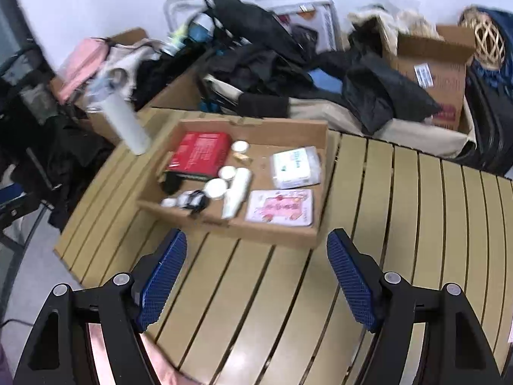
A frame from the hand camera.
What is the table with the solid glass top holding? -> The tabletop is slatted, not glass; it holds an open cardboard box of items.
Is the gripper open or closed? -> Open
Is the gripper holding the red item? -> No, the red item is lying in the cardboard box.
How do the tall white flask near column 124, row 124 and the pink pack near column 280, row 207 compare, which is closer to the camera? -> the pink pack
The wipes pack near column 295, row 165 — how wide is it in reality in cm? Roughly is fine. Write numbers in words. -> eight centimetres
